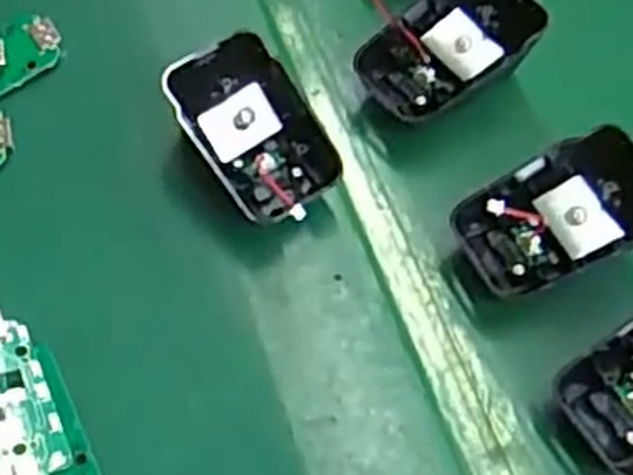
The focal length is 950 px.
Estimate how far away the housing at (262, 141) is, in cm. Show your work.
Edge pixels: (187, 56), (301, 221)
Actual size ≈ 7.6 cm
Apparent size = √((301 - 187)² + (221 - 56)²) = 201 px
Distance from the camera = focal length · actual size / apparent size = 950 · 7.6 / 201 = 35.9 cm
